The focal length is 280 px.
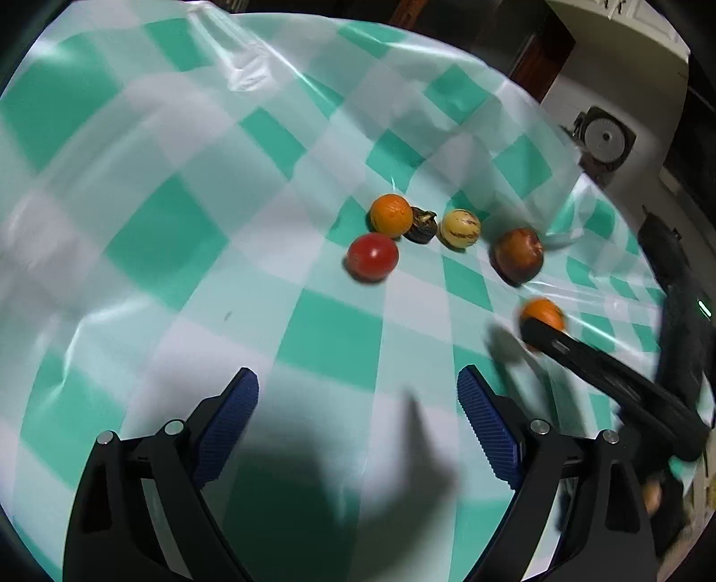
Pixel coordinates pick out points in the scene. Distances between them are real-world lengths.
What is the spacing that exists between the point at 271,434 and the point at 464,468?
0.110m

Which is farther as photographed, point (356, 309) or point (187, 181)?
point (356, 309)

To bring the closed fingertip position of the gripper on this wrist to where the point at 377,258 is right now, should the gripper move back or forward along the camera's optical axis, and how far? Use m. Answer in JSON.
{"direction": "forward", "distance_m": 0.055}

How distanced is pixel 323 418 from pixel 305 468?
28 mm

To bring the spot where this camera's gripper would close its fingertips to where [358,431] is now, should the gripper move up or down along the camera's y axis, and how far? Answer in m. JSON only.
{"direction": "down", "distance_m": 0.033}

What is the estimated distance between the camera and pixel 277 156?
0.554 feet

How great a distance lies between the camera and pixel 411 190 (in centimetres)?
29.1

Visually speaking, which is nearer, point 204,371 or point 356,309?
point 204,371

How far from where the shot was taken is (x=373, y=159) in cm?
26.6

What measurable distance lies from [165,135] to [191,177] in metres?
0.029

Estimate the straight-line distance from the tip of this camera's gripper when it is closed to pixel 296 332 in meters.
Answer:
0.043

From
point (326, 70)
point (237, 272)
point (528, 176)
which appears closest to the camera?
point (237, 272)

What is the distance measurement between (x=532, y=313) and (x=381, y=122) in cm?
23.7

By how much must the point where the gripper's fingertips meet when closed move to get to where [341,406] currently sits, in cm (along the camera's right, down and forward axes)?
(-0.8, 2.1, 0.2)

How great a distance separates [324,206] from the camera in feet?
0.702

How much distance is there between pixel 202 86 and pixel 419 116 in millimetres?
216

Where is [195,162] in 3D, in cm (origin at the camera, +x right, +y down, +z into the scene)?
(-8.8, -7.2, 11.7)

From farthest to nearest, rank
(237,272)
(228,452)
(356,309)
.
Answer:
1. (356,309)
2. (237,272)
3. (228,452)

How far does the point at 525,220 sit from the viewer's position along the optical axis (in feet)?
0.901

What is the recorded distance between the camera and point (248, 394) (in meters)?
0.098

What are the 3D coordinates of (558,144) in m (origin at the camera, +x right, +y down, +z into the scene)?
(0.215, -0.164, 0.203)

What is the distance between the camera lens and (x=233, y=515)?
78 millimetres

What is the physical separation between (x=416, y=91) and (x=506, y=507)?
1.197 feet

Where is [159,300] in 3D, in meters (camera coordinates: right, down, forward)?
(-0.105, 0.002, 0.118)

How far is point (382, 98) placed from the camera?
232 mm

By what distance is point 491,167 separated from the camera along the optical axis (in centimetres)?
25.6

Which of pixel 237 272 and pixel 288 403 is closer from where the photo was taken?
pixel 288 403
